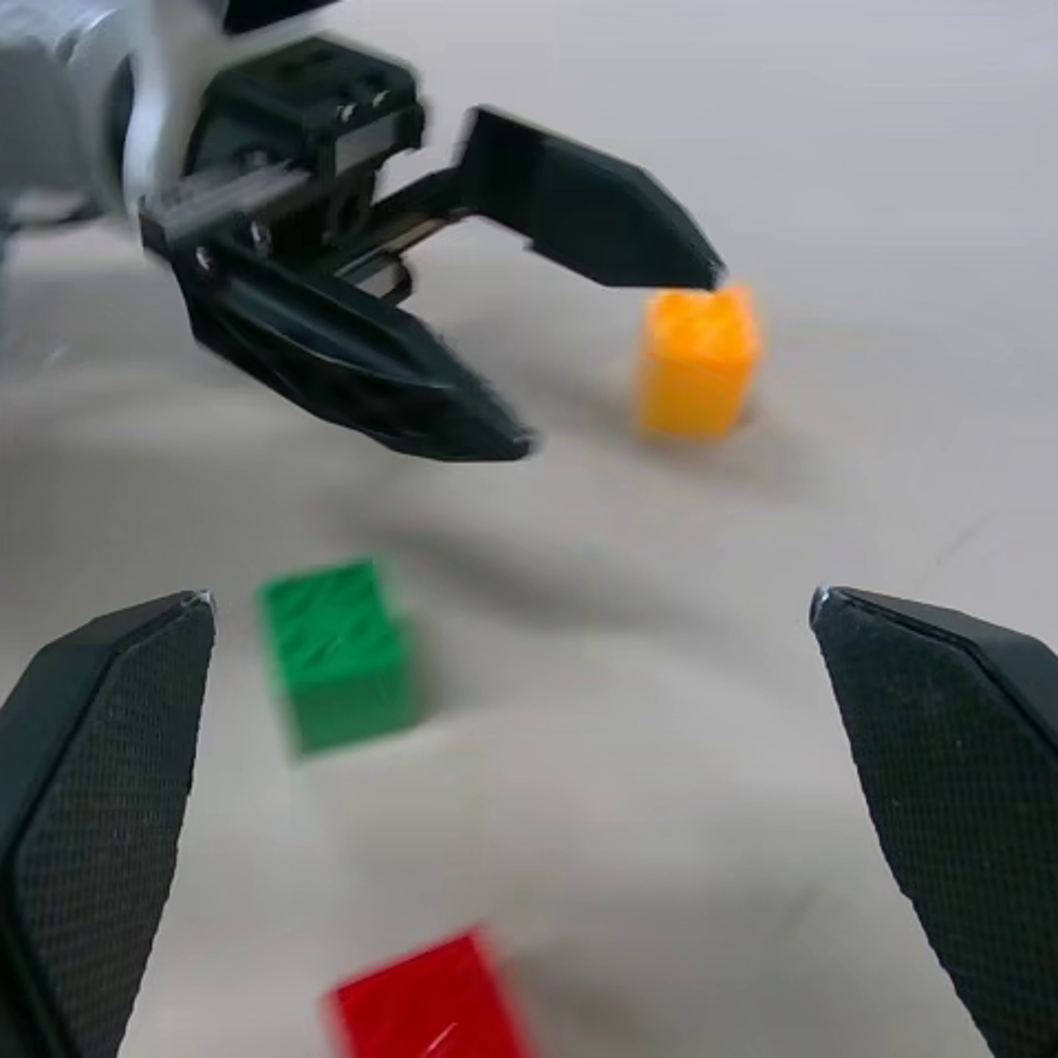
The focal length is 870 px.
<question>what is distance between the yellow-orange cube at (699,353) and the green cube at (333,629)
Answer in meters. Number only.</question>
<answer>0.140</answer>
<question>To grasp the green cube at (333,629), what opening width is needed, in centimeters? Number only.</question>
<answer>2.8</answer>
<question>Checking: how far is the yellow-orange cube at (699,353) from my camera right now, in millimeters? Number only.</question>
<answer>254</answer>
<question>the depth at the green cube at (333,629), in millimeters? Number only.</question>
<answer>190</answer>
